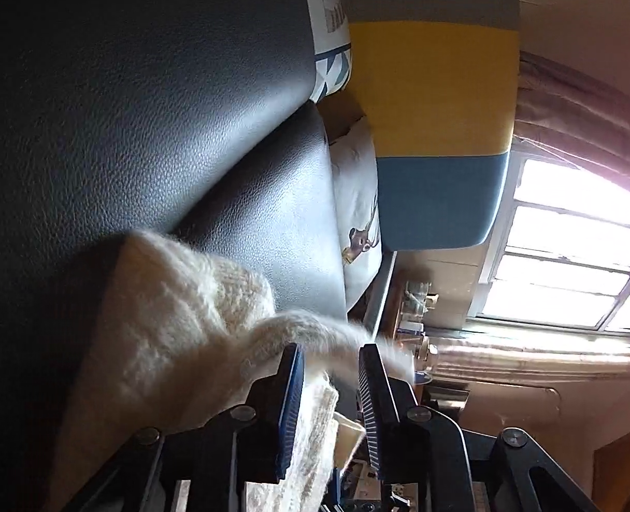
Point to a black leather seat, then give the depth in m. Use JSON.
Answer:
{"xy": [124, 86], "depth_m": 0.101}

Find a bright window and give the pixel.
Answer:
[575, 257]

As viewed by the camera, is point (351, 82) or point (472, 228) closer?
point (351, 82)

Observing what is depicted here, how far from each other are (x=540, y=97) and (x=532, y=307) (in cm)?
130.3

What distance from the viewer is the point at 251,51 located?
175 mm

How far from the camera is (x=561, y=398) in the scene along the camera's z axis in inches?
66.88

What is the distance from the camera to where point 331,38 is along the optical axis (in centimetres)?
47.0

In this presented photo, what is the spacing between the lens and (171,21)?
0.364 feet

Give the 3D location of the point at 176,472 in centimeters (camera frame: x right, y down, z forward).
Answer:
(-3.6, 5.4, 6.2)

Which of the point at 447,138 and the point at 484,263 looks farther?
the point at 484,263

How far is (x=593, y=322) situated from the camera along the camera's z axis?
1.41 meters

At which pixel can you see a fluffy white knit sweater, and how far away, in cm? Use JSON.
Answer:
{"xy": [166, 319], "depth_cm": 11.0}

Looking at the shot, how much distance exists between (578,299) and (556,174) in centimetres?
85.6

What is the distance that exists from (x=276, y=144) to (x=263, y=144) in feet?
0.06

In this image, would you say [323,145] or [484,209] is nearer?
[323,145]

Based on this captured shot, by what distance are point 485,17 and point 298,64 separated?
0.65m

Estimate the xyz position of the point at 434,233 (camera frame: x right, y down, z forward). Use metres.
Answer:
(0.397, -0.077, 1.011)

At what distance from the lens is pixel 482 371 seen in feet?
5.35

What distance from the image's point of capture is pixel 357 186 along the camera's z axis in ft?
2.38

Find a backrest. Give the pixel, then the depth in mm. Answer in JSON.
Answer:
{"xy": [435, 86], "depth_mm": 671}

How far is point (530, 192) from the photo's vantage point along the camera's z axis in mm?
1117
